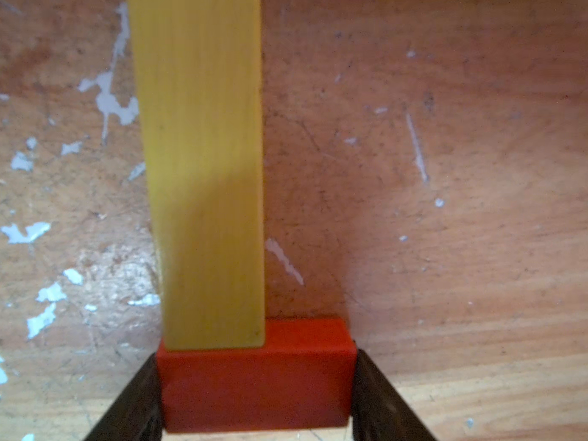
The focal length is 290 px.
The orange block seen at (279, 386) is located 10 mm from the end effector's fingertips.
